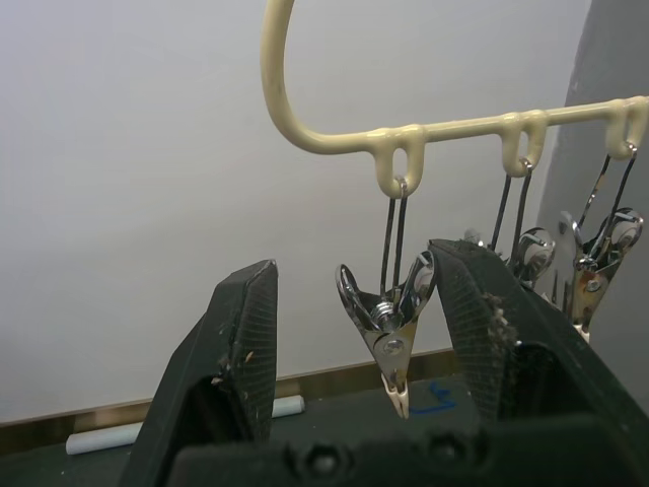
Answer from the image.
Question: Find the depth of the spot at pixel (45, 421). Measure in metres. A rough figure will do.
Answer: About 0.83m.

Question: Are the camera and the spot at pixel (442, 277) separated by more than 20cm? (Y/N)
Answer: N.

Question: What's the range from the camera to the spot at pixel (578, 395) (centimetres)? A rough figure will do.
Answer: About 6cm.

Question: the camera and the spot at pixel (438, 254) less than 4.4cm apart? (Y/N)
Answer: N.

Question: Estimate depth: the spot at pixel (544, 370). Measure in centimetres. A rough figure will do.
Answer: About 7cm.

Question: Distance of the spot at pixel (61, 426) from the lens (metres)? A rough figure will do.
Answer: About 0.84m.

